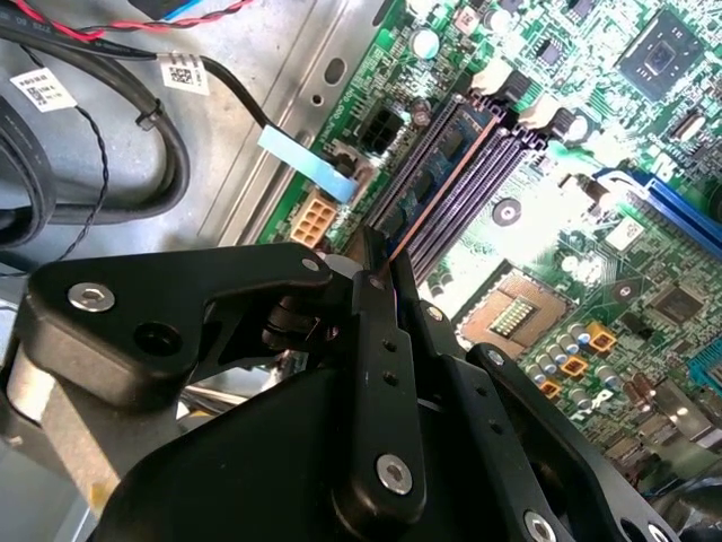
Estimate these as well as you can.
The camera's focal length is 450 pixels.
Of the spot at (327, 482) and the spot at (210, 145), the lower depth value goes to the spot at (327, 482).
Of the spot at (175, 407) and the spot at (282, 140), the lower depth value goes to the spot at (175, 407).
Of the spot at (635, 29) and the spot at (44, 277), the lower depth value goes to the spot at (44, 277).
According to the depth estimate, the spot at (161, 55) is 139 mm from the camera.
